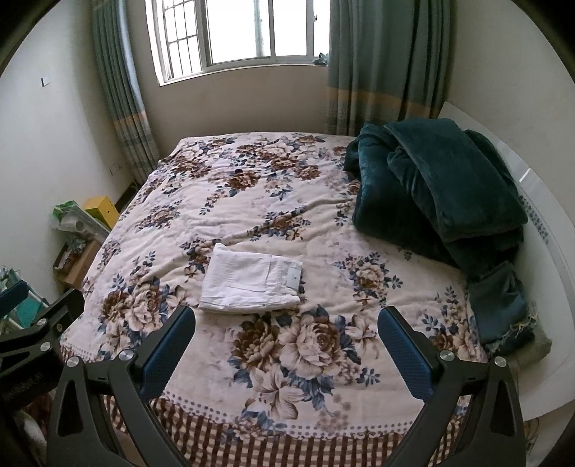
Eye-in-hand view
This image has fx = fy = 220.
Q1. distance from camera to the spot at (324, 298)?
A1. 677mm

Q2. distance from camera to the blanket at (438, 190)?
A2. 624mm

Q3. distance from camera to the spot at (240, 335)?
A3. 593mm

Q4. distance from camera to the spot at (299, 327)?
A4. 614mm

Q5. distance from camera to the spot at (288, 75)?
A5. 1280mm

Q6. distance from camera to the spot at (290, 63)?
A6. 1282mm

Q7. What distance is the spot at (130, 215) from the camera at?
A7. 979mm

